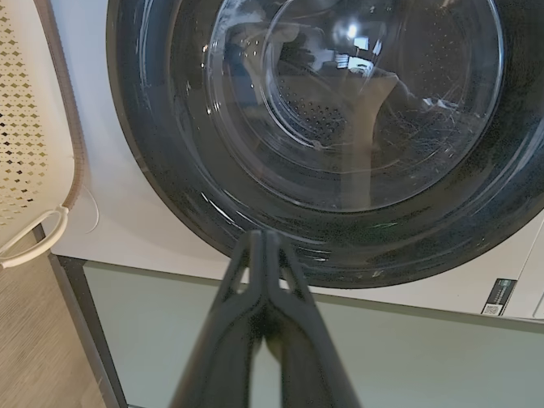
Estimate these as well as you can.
Q: What's the camera's distance to the door @ (170, 147), in cm? Roughly is fine. Tell me briefly.
A: Roughly 45 cm.
Q: what is distance of pixel (426, 399) to the camera
I need it in cm. Roughly is fine. Answer in a sentence.
A: It's about 63 cm away.
Q: Compared with pixel (128, 394), is pixel (229, 62) closer to the camera? (Y/N)
A: Y
